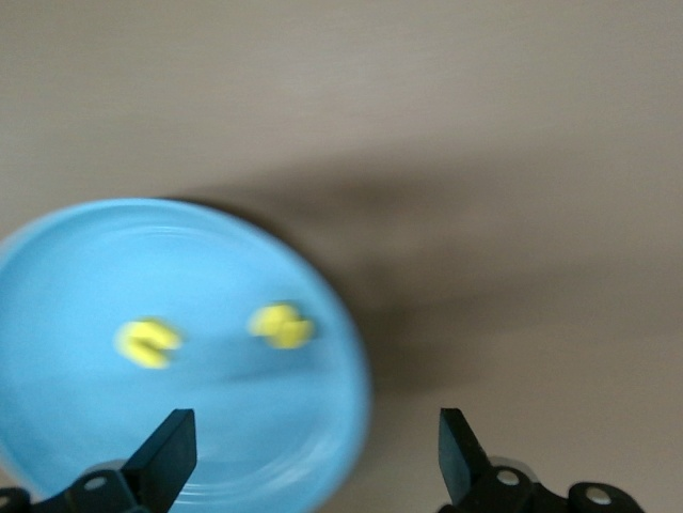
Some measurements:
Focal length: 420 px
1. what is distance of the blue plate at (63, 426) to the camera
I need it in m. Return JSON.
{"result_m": 0.229}
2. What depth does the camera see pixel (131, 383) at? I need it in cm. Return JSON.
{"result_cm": 22.5}
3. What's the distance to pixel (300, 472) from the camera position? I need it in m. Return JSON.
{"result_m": 0.227}
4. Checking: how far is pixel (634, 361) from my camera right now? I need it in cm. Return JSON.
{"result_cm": 22.2}
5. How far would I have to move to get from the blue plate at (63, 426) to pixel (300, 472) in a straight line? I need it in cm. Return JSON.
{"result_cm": 13.5}
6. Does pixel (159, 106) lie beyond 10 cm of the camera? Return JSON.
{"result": true}
